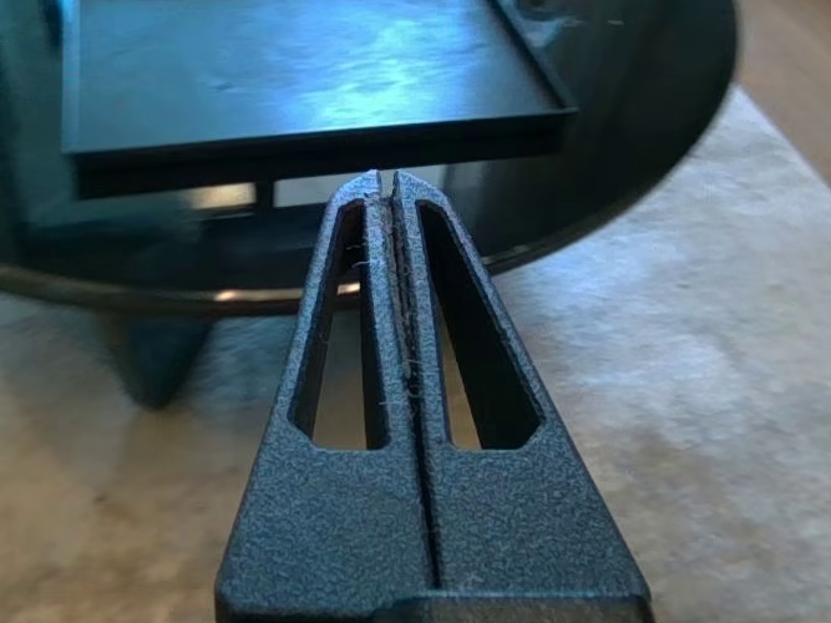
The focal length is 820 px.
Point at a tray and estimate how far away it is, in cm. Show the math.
Position in the image: (269, 67)
Edges: (65, 83), (525, 41)
Apparent size = √((525 - 65)² + (83 - 41)²) = 462 px
Physical size ≈ 36.0 cm
Distance = focal length × physical size / apparent size = 820 × 36.0 / 462 = 63.9 cm
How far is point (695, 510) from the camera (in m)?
0.874
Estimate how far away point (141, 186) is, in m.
0.534
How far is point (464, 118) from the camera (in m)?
0.573
